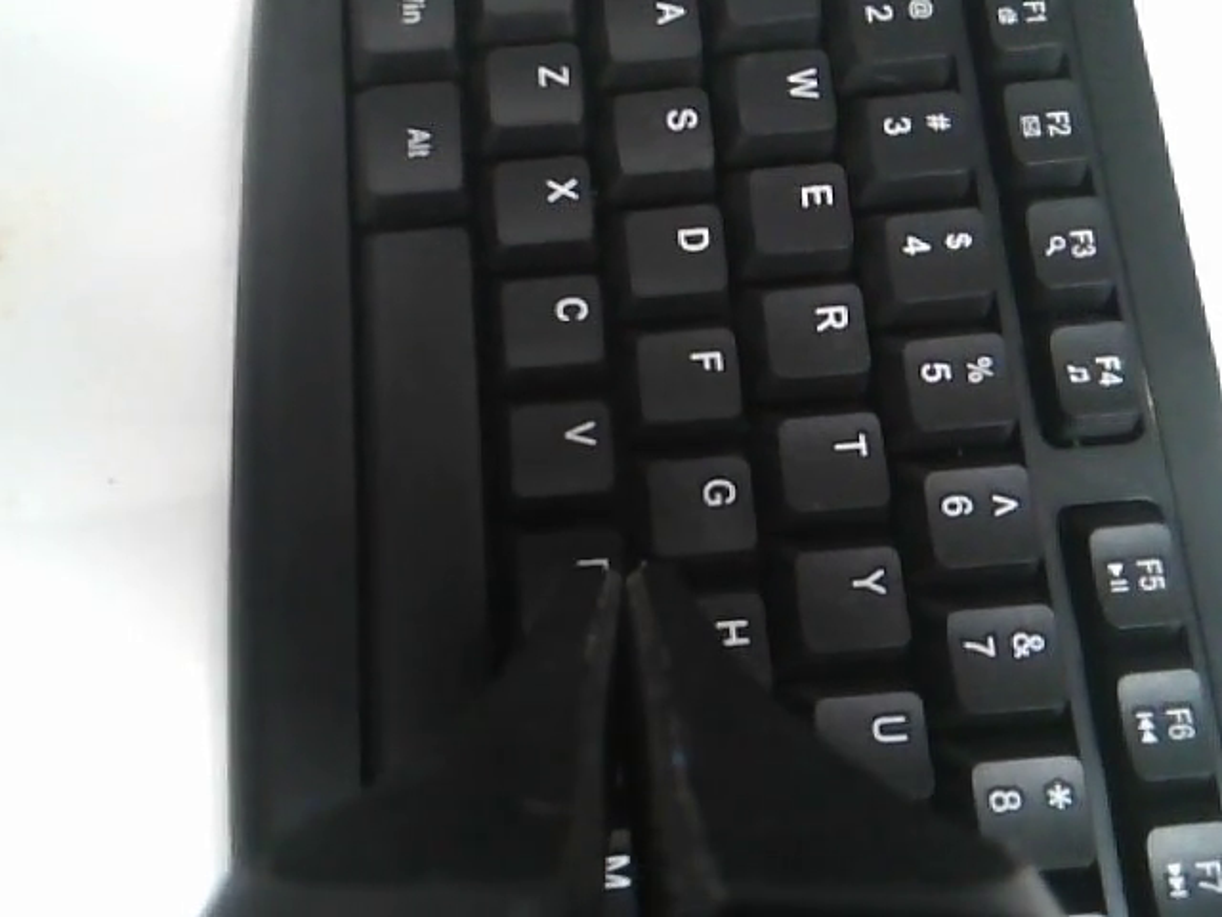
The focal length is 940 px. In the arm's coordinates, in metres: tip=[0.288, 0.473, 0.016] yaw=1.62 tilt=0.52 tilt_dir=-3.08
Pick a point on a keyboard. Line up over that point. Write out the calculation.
Keyboard: at (795, 300)
Spot straight below the gripper: (619, 677)
Offset right in the image ≈ 0.025 m
Offset up in the image ≈ 0.055 m
Image right, in the arm's axes = (cos(yaw), sin(yaw)) = (cos(1.62), sin(1.62)) = (-0.049, 0.999)
Image up, in the arm's axes = (-sin(yaw), cos(yaw)) = (-0.999, -0.049)
Move = offset right × image right + offset up × image up = 0.025 × (-0.049, 0.999) + 0.055 × (-0.999, -0.049) = (-0.056, 0.022) m
Target = tip + move = (0.288, 0.473) + (-0.056, 0.022) = (0.232, 0.495) m
Distance to move = √((-0.056)² + 0.022²) = 0.060 m
Lined up to begin with (within 0.02 m)? 0.060 ≥ 0.02, so no
